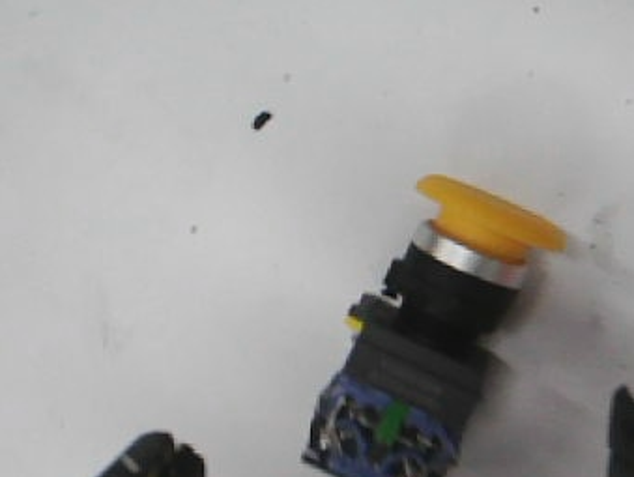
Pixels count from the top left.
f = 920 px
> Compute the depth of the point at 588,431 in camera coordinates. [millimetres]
Around 243 mm.
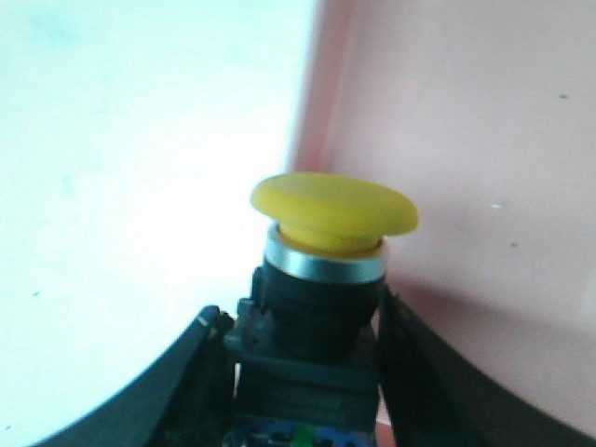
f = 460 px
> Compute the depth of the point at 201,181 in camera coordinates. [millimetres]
Around 297 mm.
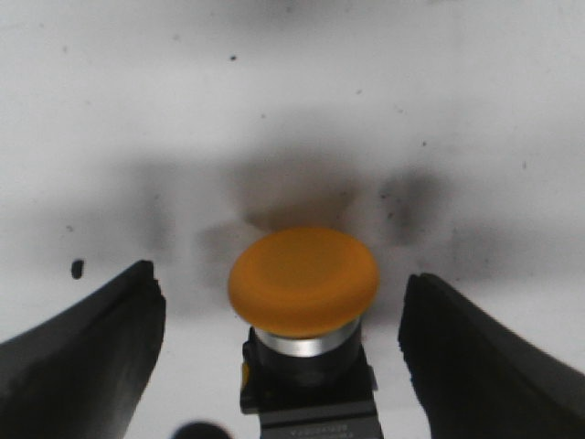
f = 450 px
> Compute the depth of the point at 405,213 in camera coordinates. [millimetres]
Around 125 mm.
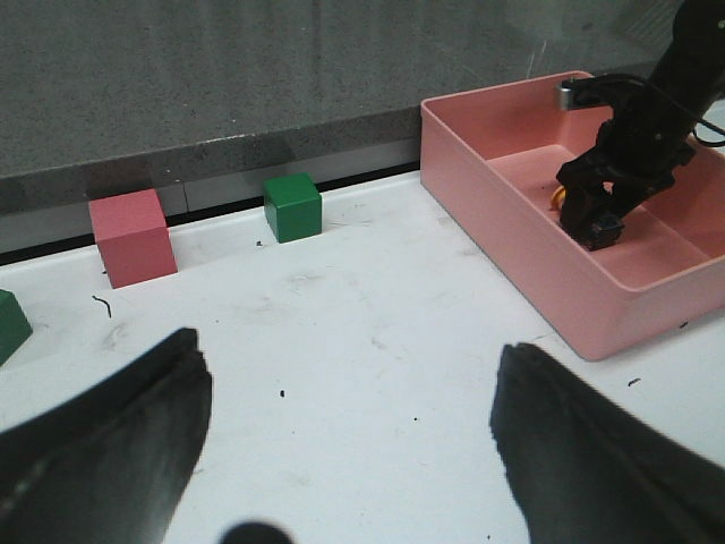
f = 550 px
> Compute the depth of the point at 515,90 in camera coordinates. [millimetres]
Around 651 mm.
